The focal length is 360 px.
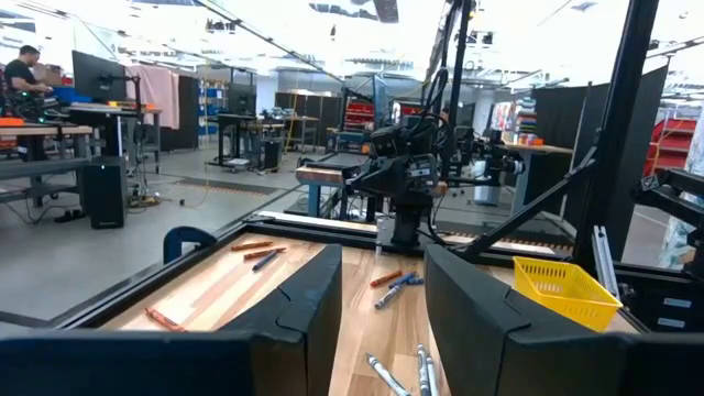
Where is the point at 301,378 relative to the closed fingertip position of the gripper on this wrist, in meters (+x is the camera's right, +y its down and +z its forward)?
(-0.018, 0.008, -0.056)

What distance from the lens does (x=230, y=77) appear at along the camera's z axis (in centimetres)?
544.4

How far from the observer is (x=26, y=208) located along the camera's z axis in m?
3.40

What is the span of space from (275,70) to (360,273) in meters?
5.40

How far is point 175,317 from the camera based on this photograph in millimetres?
477

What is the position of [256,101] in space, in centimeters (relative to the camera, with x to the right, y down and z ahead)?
(-154.4, -157.5, 564.2)

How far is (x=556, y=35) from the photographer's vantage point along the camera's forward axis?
15.231 ft

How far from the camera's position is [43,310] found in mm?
1917

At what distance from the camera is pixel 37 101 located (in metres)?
3.14

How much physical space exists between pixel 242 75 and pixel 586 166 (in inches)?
220.31

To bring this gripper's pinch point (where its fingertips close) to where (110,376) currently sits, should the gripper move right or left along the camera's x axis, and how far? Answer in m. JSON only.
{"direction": "left", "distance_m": 0.034}

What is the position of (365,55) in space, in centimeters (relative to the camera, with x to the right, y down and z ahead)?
(16.6, -210.2, 513.9)

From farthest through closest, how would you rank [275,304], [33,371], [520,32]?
1. [520,32]
2. [275,304]
3. [33,371]

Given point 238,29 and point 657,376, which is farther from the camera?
point 238,29

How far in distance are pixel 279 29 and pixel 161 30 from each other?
65.79 inches

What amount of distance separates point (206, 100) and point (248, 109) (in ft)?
2.11

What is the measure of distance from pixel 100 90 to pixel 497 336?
4.63m

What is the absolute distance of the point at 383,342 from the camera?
463 millimetres

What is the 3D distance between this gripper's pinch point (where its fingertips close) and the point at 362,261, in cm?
62.6

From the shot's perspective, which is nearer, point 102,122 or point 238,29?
point 102,122

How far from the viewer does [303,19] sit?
513.4 cm

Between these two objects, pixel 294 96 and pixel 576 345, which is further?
pixel 294 96

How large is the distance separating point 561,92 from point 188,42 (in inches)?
196.16

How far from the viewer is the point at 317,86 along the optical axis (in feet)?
17.96

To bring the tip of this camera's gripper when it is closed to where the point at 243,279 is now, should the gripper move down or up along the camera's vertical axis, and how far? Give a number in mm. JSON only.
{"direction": "down", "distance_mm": 114}

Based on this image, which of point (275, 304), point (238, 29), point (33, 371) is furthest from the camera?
point (238, 29)

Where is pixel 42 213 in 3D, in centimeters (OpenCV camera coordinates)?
(-294.0, 12.1, 332.3)
